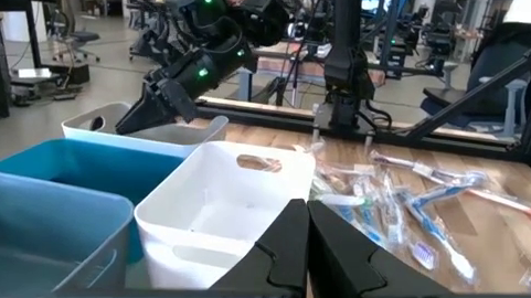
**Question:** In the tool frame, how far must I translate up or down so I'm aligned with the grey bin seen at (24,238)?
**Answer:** down: 13.2 centimeters

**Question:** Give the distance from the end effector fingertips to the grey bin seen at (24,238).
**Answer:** ~34.6 centimeters

